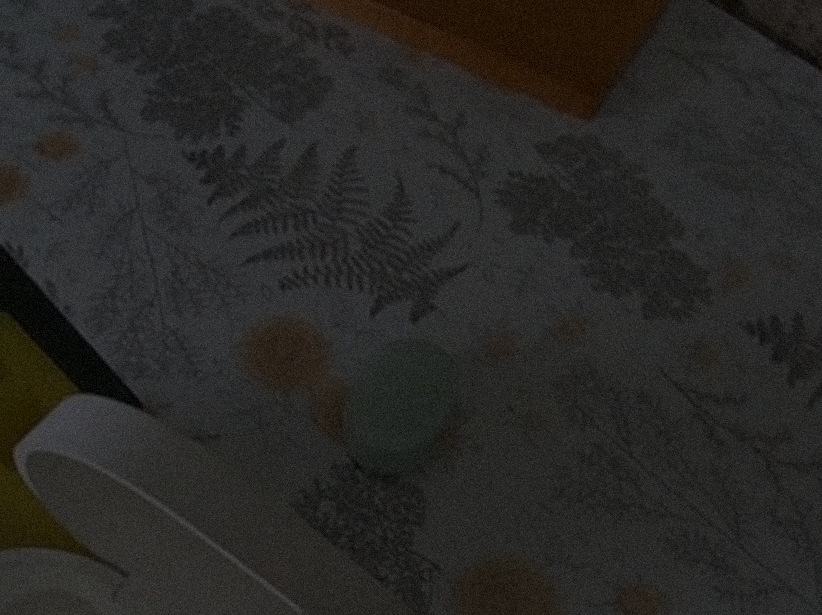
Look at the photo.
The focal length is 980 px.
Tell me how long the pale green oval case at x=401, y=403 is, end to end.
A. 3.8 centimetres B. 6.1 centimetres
B.
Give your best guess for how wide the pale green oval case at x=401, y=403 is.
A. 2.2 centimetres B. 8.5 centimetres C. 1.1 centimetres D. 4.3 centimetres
D.
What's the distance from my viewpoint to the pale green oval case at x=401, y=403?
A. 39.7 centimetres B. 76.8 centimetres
A.
